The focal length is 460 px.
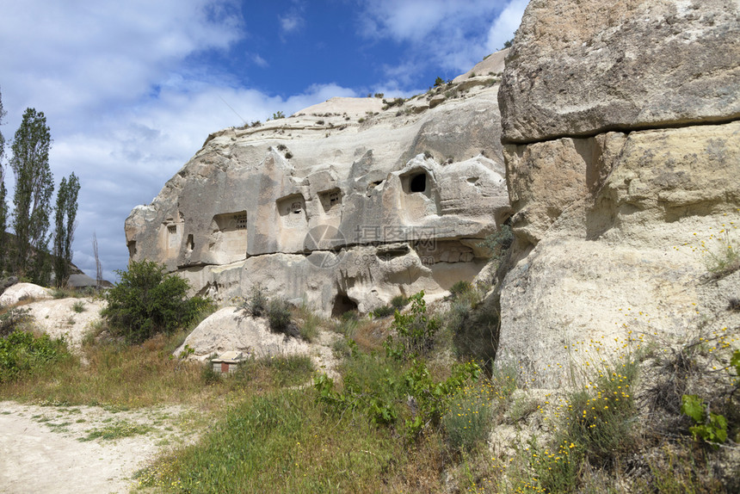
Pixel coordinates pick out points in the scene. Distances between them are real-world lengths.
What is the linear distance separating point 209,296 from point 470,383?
1229 centimetres

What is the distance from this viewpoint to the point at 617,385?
2400 millimetres

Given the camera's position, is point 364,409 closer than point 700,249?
No

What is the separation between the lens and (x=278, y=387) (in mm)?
5980

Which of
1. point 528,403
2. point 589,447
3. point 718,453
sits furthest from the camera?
point 528,403

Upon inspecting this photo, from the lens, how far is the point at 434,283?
437 inches

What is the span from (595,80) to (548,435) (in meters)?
2.97

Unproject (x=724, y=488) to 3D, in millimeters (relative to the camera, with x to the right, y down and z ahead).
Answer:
(1366, 929, 1763)

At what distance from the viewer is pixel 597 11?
4113 millimetres

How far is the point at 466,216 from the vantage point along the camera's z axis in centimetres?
1045

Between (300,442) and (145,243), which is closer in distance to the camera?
(300,442)

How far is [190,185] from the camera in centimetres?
1572

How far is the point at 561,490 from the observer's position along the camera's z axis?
7.13 feet

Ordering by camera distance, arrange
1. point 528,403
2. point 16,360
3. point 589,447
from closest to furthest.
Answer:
point 589,447
point 528,403
point 16,360

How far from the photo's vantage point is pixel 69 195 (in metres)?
22.5

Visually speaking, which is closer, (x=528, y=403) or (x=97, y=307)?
(x=528, y=403)

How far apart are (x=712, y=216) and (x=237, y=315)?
6773mm

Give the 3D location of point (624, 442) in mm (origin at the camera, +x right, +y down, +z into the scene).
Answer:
(1221, 940, 2199)

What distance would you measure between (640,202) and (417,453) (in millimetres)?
2445

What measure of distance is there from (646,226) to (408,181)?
8.52 m

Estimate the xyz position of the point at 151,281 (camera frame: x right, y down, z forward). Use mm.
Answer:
(-4908, 784, 10305)

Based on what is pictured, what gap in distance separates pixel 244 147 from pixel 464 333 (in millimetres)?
11590

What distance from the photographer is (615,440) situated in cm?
220
